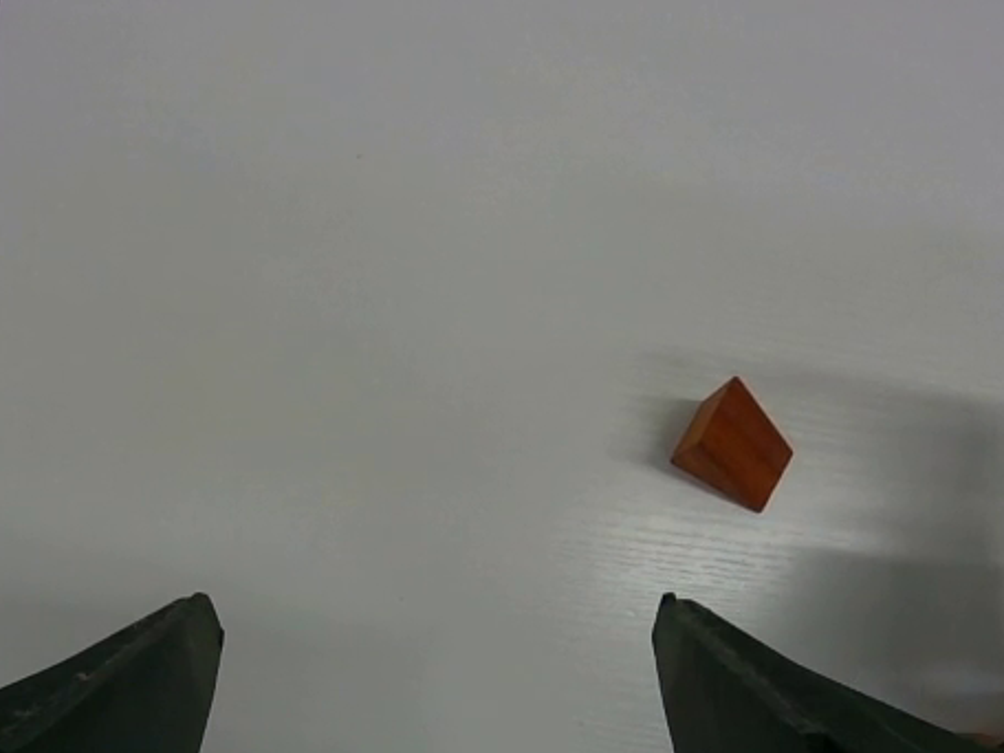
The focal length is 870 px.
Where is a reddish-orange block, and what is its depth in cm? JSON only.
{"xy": [734, 450], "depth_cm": 31.7}
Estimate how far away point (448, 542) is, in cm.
33.7
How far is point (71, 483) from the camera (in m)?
0.338
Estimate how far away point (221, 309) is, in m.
0.346
